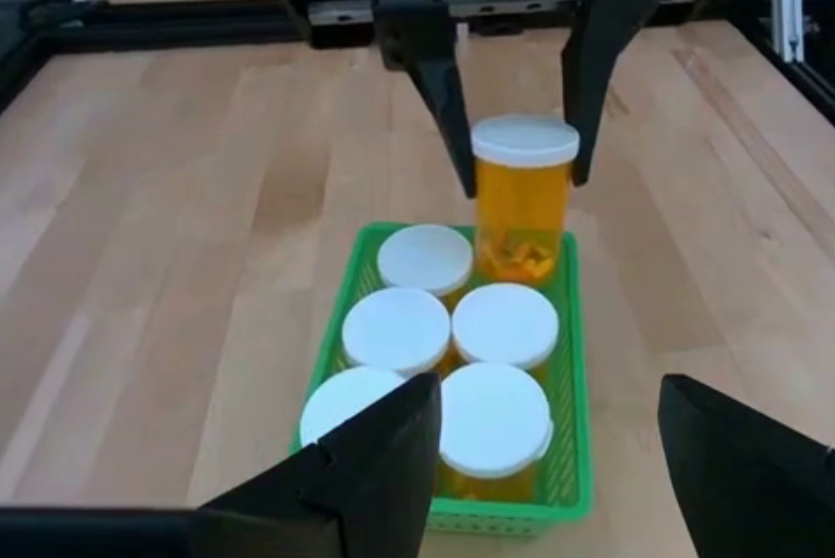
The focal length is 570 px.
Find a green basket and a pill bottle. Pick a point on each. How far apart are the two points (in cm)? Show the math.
Green basket: pixel (471, 516), depth ≈ 20.4 cm
Pill bottle: pixel (526, 145), depth ≈ 23.1 cm
Gap in the image plane ≈ 14.2 cm
Depth gap = 23.1 - 20.4 = 2.7 cm
Total distance = √(gap in the image plane² + depth gap²) = √(14.2² + 2.7²) = 14.5 cm
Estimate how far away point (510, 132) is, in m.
0.240
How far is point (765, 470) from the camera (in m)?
0.068
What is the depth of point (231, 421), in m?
0.285
